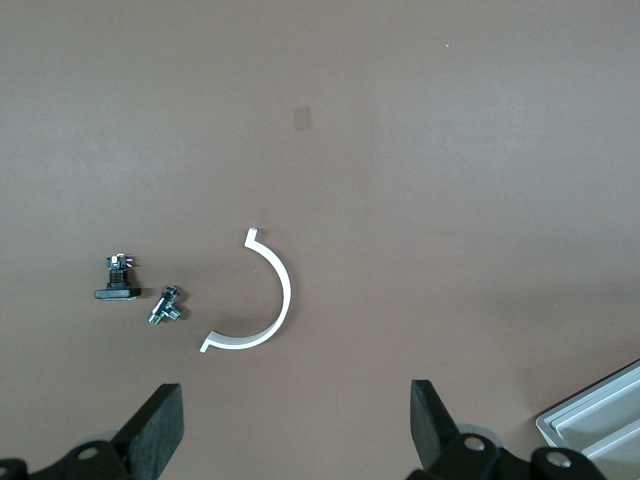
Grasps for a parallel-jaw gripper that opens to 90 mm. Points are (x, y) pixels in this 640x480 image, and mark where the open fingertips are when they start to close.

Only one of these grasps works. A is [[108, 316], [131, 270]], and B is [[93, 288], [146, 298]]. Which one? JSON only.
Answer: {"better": "B", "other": "slips"}

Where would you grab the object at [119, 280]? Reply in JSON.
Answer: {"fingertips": [[105, 252], [135, 305]]}

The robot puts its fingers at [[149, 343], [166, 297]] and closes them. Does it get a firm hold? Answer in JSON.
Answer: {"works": false, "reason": "finger_hits_object"}

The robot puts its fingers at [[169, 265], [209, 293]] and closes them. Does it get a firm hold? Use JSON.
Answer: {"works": false, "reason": "misses"}

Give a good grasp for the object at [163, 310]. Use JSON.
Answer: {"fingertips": [[152, 299], [188, 314]]}

